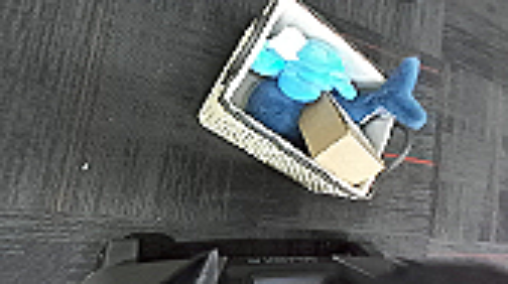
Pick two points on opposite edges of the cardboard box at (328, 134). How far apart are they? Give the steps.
Physical size: about 20.4 cm
Endpoints: (306, 107), (366, 179)
Size in pixels = sqrt((366 - 306)^2 + (179 - 107)^2) = 94 px
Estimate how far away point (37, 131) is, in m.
0.511
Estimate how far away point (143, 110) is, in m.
0.585
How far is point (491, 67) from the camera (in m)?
1.082
